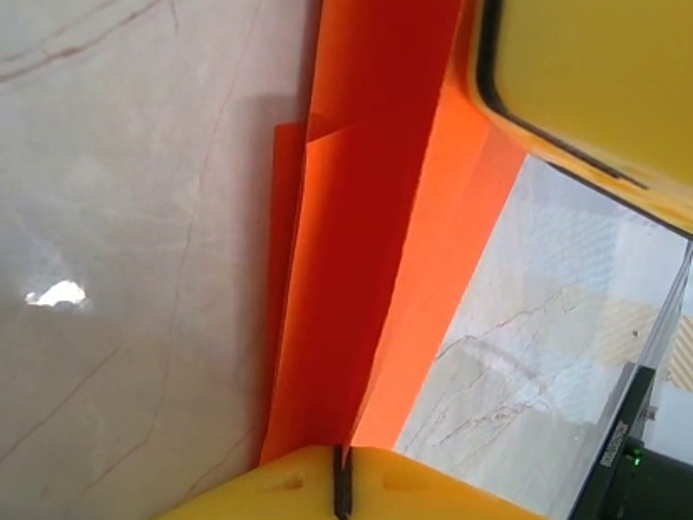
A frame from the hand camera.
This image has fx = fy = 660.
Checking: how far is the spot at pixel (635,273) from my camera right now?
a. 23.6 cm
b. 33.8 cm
b. 33.8 cm
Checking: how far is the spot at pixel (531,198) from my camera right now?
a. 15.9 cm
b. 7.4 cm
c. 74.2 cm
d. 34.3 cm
a. 15.9 cm
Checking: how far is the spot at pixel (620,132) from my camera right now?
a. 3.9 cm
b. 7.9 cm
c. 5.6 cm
c. 5.6 cm
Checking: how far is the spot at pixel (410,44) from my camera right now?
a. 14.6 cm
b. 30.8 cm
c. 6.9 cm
c. 6.9 cm
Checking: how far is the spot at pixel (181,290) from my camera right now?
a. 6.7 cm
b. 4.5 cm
a. 6.7 cm
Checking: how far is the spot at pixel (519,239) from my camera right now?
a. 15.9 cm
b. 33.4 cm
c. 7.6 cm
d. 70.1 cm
a. 15.9 cm
